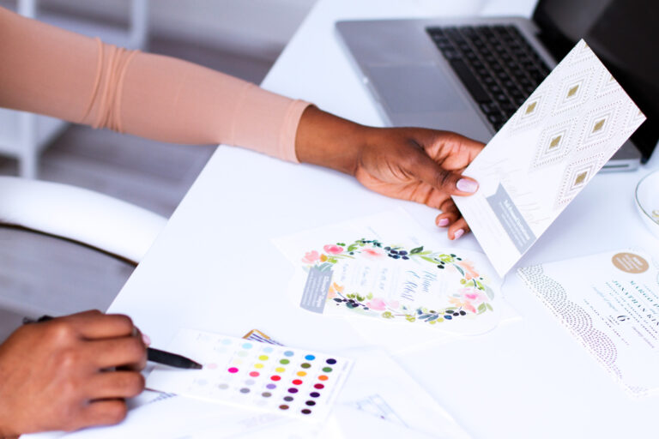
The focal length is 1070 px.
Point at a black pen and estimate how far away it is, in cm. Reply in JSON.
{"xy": [150, 351], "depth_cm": 76.6}
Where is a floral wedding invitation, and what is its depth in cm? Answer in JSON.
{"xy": [392, 276], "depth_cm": 87.3}
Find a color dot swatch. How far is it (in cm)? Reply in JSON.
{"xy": [253, 374], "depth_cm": 77.8}
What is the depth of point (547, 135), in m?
0.874
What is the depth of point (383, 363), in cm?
80.0
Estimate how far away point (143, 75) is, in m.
1.024
